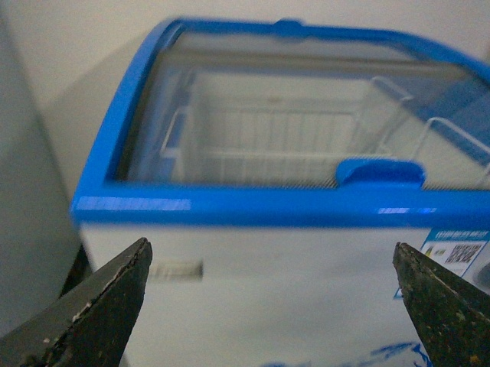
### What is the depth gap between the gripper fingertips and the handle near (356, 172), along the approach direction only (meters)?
0.166

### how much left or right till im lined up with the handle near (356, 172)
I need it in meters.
right 0.091

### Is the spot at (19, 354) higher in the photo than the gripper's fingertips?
no

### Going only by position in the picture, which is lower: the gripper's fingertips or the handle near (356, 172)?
the gripper's fingertips

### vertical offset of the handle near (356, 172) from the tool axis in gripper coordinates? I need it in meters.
down 0.055

